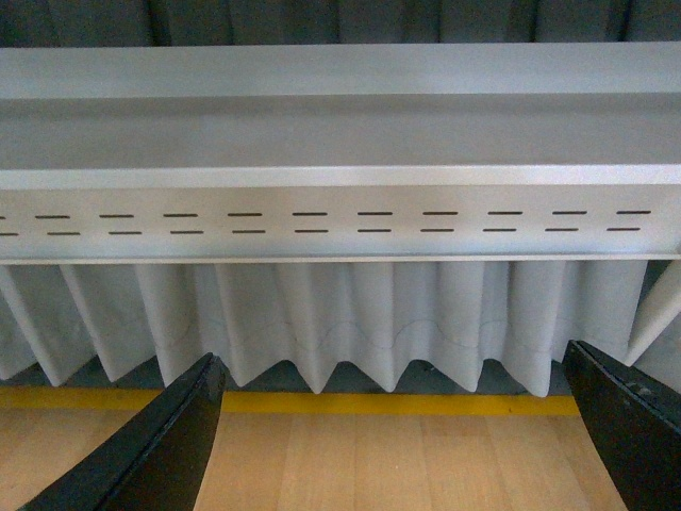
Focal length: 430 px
[request] Please report the distance between the lens and the surface at (163, 317). Give it in millimeters.
[reply] Looks like 723 millimetres.
[request] How far are the surface at (110, 348) and the surface at (192, 327) from each other? Give it in millimeters.
[reply] About 157 millimetres, straight-line.
[request] For this image, determine the depth of the surface at (337, 323). Give it in millimeters.
[reply] Approximately 768 millimetres.
[request] Estimate how far from the lens the surface at (146, 427) is. Give it in millimeters.
[reply] About 73 millimetres.
[request] What's the camera's distance to the surface at (376, 320)? Give it in millimeters.
[reply] 721 millimetres from the camera.
[request] How far off is the surface at (110, 348) from whoever took this picture? Give it in millimeters.
[reply] That's 778 millimetres.
[request] Depth reading at the surface at (459, 446)? Give it in millimeters.
[reply] Its depth is about 706 millimetres.
